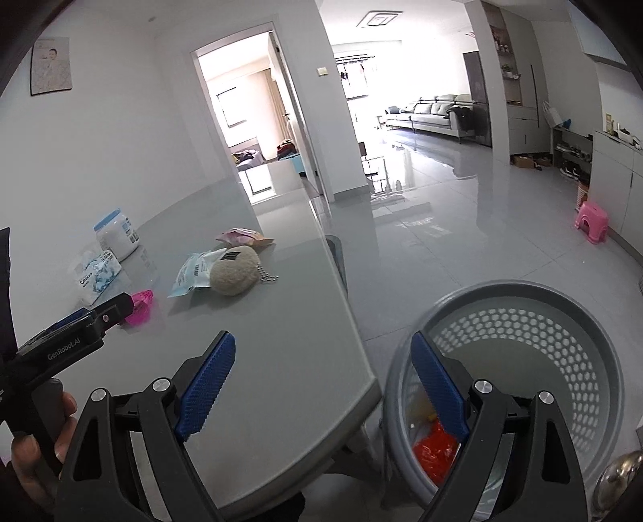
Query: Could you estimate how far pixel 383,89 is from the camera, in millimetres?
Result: It's 5068 mm away.
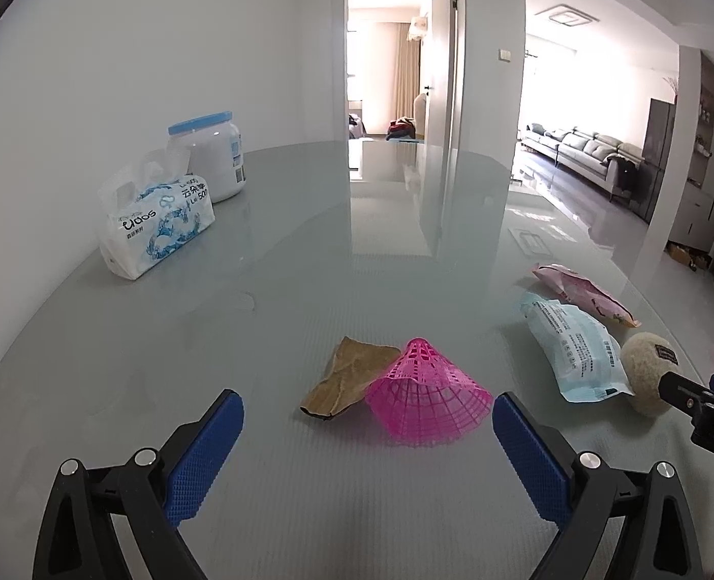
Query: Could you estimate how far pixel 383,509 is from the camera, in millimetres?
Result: It's 133 mm away.
